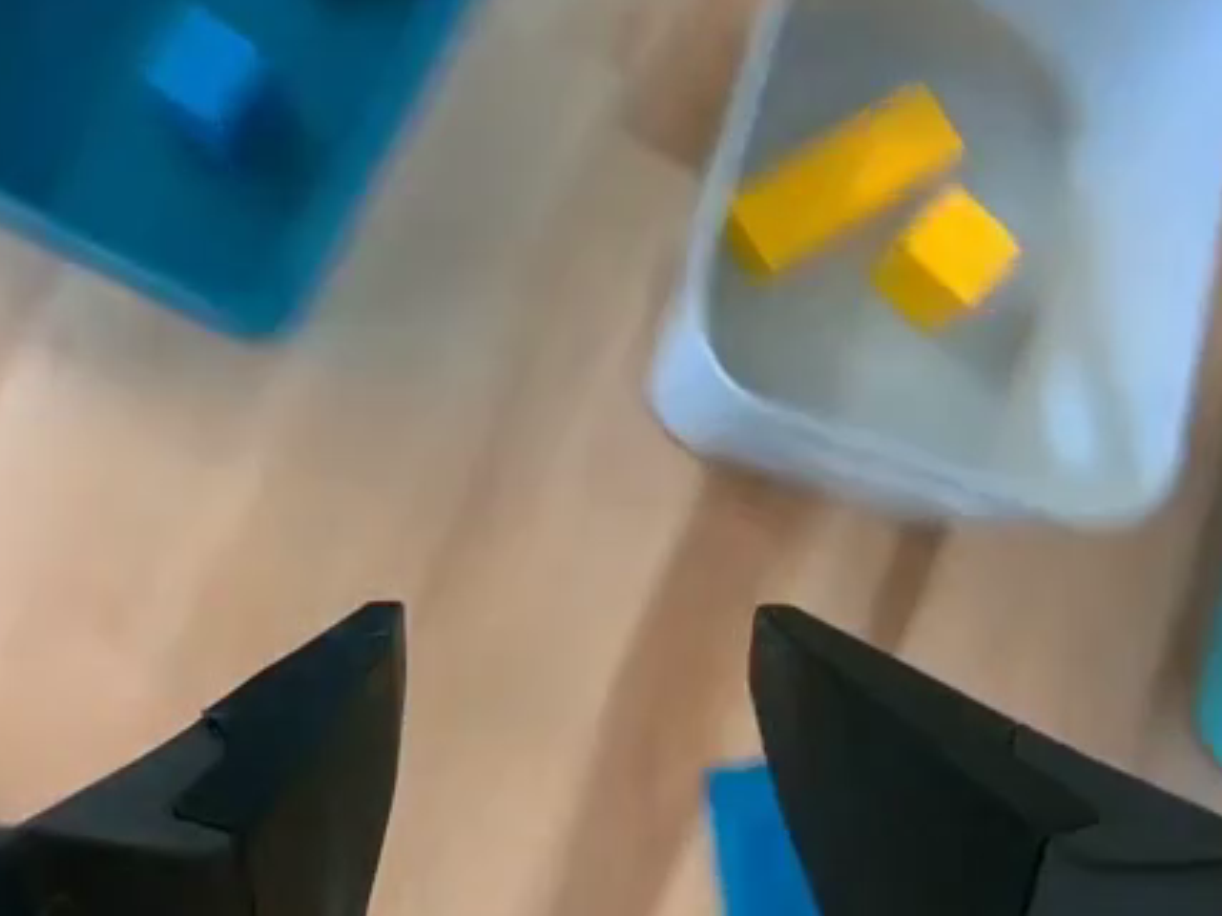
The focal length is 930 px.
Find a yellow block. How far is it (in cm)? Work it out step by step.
Pixel: (888, 150)
Opposite edges: (816, 144), (864, 222)
Size in the image = √((864 − 816)² + (222 − 144)²) = 92 px
Real size ≈ 3.2 cm
Distance from the camera = focal length × real size ÷ size in the image = 930 × 3.2 ÷ 92 = 32.3 cm
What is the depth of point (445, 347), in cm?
31.4
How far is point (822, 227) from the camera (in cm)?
31.8
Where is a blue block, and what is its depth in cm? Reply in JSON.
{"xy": [768, 905], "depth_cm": 29.9}
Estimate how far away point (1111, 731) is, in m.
0.322
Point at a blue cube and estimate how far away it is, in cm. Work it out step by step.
Pixel: (207, 75)
Opposite edges: (184, 120), (242, 39)
Size in the image = √((242 − 184)² + (120 − 39)²) = 100 px
Real size ≈ 3.1 cm
Distance from the camera = focal length × real size ÷ size in the image = 930 × 3.1 ÷ 100 = 28.8 cm
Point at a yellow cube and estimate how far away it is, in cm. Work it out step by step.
Pixel: (951, 256)
Opposite edges: (907, 227), (985, 299)
Size in the image = √((985 − 907)² + (299 − 227)²) = 106 px
Real size ≈ 3.5 cm
Distance from the camera = focal length × real size ÷ size in the image = 930 × 3.5 ÷ 106 = 30.7 cm
